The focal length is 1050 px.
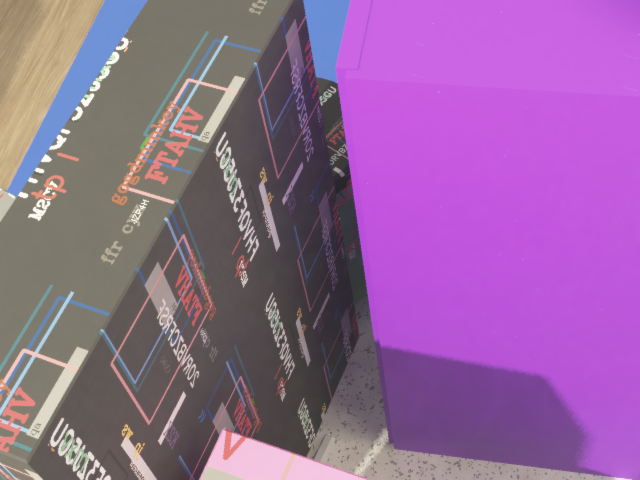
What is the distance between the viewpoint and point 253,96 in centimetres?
38.3

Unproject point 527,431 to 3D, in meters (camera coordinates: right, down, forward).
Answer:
(0.107, 0.099, 0.544)

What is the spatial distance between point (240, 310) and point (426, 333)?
0.089m

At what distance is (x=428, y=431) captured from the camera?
0.568 m

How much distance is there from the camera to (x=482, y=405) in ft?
1.726

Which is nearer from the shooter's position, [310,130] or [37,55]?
[310,130]

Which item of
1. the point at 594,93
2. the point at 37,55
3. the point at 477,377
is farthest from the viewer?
the point at 37,55

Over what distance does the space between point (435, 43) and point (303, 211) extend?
153mm

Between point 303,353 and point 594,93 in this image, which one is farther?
point 303,353

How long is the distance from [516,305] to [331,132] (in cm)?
16.8

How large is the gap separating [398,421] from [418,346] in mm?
94

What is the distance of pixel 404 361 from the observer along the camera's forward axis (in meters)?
0.499

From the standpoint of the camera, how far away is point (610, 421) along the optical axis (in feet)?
1.691

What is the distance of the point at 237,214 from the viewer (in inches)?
15.79

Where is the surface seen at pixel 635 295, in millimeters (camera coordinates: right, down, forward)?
(124, 22, 411)

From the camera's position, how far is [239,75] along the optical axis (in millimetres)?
375

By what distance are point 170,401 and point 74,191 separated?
0.291ft

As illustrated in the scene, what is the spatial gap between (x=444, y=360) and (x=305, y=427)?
0.122 metres

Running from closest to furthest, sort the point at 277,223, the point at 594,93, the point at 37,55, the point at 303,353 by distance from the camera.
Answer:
1. the point at 594,93
2. the point at 277,223
3. the point at 303,353
4. the point at 37,55

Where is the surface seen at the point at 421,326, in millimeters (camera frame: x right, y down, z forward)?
(45, 38, 465)

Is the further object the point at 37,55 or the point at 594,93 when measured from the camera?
the point at 37,55

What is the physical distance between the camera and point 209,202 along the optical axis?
0.373 metres

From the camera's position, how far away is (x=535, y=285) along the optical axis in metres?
0.418
